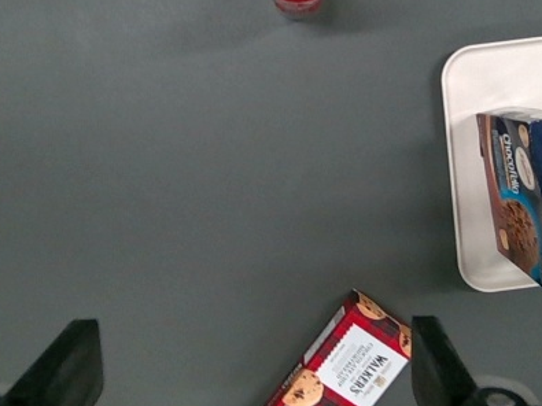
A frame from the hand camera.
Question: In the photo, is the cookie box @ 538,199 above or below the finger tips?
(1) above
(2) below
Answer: 1

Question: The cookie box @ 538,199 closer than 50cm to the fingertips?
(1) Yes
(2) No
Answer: 1

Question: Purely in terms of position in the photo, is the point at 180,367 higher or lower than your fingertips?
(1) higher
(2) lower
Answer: 2

